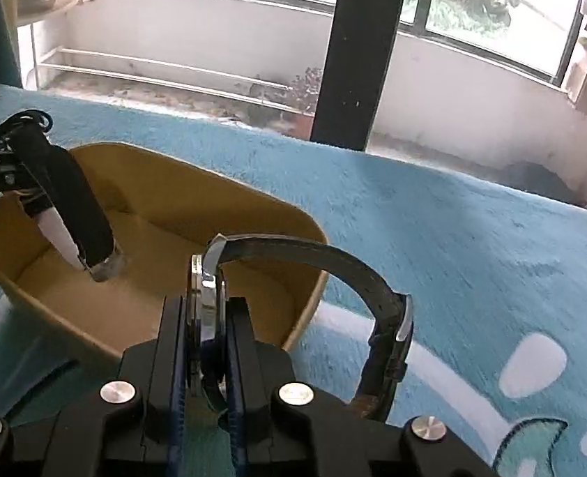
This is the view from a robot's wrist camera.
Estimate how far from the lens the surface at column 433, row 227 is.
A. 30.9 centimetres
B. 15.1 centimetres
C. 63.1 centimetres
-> A
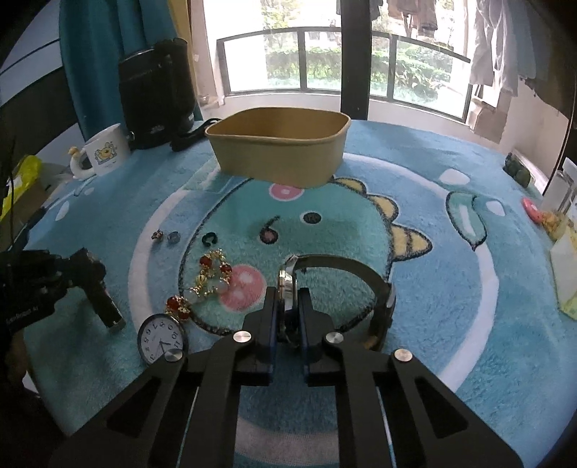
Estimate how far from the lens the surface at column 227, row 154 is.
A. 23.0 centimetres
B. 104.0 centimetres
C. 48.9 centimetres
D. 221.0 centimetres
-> A
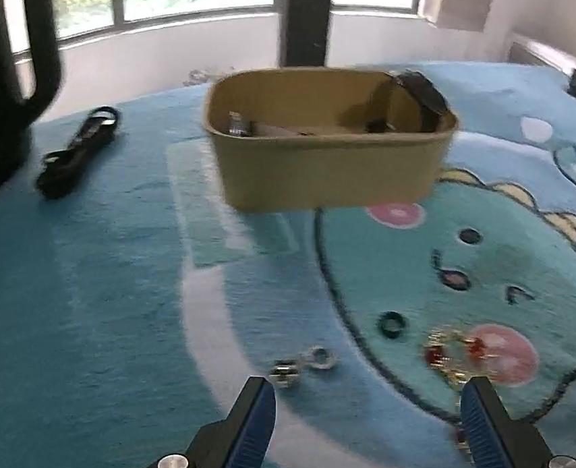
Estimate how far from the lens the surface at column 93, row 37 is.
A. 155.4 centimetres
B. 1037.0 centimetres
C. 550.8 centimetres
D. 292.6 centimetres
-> A
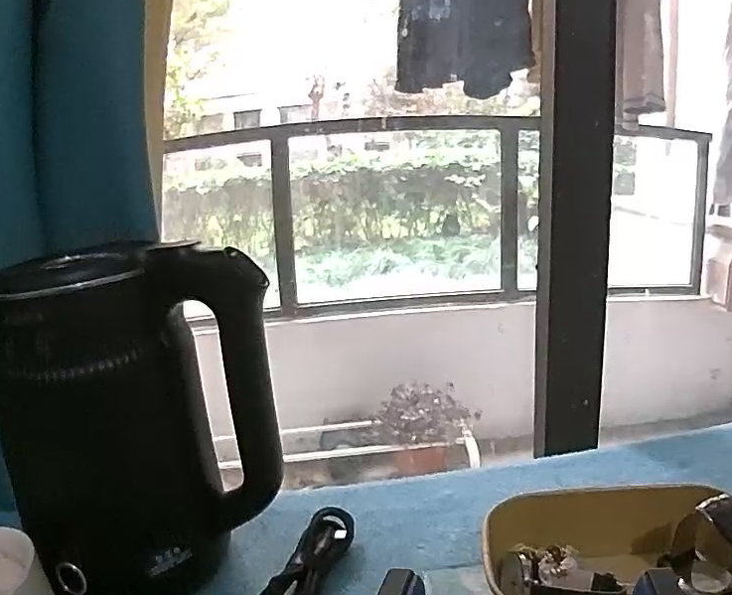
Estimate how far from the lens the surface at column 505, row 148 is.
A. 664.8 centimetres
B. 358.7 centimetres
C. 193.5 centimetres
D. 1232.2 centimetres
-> C
